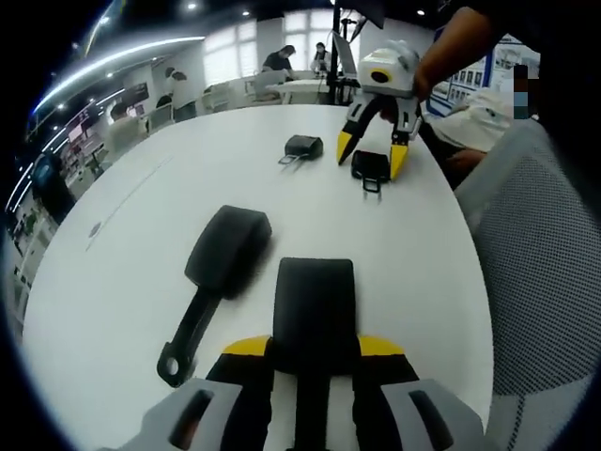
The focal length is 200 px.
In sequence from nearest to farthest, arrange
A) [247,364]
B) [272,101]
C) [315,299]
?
[247,364] < [315,299] < [272,101]

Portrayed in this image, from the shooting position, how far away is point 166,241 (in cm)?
18.7

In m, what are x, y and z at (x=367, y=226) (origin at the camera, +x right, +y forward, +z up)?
(0.058, 0.191, 0.014)

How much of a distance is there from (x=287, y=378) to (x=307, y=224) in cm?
13.8

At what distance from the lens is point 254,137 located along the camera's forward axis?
0.368 meters

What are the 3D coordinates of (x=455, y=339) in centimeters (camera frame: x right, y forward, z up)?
(11.7, 11.2, -7.9)

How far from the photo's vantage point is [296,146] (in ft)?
0.903

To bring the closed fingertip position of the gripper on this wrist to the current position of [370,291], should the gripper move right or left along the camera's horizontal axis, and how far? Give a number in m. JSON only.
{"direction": "right", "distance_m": 0.044}

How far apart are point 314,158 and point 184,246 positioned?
0.722 ft

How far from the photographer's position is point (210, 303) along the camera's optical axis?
0.445ft

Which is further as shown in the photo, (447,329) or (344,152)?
(344,152)

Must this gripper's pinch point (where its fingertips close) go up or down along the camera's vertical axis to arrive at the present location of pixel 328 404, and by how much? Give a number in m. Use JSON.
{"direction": "down", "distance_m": 0.042}

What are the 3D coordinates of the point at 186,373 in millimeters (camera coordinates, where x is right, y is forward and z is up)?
(-89, 100, -96)

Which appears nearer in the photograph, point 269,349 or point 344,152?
point 269,349

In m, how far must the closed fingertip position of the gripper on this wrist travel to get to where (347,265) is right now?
0.048

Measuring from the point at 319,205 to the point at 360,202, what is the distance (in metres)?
0.046

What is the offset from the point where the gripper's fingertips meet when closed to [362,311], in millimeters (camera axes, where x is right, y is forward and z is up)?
(35, 21, 7)

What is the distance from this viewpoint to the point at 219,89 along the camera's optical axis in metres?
3.148

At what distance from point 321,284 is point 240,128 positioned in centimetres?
48.2

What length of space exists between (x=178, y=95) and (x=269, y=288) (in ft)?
12.850

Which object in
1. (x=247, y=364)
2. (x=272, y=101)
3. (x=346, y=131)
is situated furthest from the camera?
(x=272, y=101)

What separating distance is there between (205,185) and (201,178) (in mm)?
31

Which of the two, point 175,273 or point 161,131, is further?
point 161,131

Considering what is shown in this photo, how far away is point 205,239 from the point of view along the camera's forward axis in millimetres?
149

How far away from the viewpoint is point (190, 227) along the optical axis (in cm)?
19.8

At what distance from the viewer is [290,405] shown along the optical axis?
9.1cm

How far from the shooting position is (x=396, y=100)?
212mm
